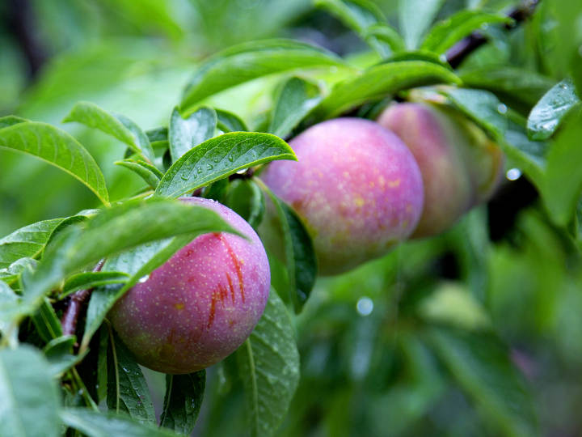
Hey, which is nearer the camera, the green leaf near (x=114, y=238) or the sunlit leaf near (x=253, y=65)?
The green leaf
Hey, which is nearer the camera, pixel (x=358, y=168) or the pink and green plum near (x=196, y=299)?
The pink and green plum near (x=196, y=299)
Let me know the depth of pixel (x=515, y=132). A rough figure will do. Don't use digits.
Thirty-six centimetres
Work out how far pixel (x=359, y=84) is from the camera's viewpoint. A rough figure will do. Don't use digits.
Thirty-five centimetres
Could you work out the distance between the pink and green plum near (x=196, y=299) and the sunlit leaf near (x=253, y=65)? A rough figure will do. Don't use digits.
Fourteen centimetres
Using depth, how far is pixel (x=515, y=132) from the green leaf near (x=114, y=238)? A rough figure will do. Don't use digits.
Eighteen centimetres
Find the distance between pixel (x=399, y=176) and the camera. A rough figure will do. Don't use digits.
Thirty-five centimetres
